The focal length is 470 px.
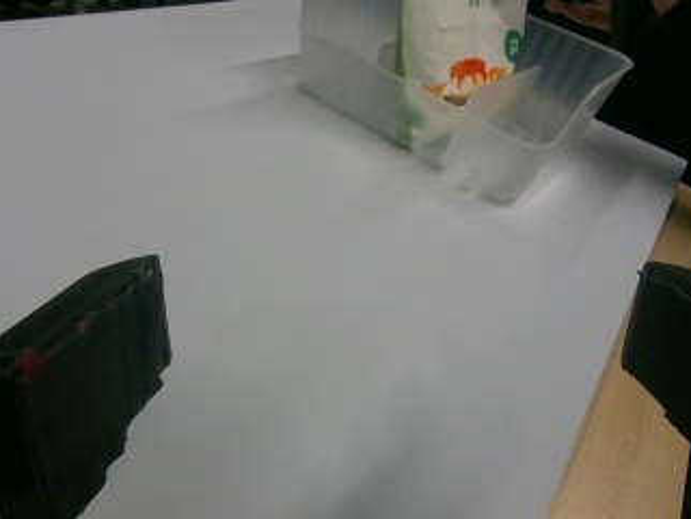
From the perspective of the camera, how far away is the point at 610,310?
0.274 metres

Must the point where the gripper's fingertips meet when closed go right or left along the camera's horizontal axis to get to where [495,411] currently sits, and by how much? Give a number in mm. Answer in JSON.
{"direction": "right", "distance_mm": 56}

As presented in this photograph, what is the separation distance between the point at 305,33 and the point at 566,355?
11.69 inches

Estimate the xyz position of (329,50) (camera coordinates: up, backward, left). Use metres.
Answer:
(0.160, -0.359, 0.012)

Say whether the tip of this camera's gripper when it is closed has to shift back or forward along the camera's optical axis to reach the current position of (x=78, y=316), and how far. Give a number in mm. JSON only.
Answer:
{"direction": "back", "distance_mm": 46}

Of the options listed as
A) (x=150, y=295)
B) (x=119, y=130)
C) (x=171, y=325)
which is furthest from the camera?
(x=119, y=130)

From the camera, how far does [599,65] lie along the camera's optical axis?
0.362m

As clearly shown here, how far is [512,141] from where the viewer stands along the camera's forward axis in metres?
0.297

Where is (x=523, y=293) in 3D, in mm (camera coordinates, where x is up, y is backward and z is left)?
(-19, -269, -103)

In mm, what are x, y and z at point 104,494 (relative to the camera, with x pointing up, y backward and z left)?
(-77, -154, 79)

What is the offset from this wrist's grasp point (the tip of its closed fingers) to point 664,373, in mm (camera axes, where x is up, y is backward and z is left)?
(-11, 38, -41)

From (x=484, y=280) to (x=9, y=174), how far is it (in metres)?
0.270

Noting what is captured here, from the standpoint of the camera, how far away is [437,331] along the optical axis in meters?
0.235

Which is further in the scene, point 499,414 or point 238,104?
point 238,104

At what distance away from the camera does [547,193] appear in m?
0.361

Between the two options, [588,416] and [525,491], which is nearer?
[525,491]

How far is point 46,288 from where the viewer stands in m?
0.207

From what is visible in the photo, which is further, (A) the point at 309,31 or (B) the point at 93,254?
(A) the point at 309,31

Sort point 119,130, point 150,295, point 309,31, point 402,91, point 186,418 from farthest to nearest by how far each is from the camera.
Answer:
point 309,31 → point 402,91 → point 119,130 → point 186,418 → point 150,295

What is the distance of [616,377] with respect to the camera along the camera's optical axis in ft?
0.863

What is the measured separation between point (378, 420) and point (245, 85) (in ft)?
1.000

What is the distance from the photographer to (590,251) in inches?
12.36

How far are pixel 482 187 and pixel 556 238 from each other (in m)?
0.061

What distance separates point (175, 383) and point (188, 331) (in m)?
0.026

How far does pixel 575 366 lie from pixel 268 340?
0.154 metres

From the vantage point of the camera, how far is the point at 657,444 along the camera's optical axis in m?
0.234

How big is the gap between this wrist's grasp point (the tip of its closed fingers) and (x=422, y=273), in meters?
0.154
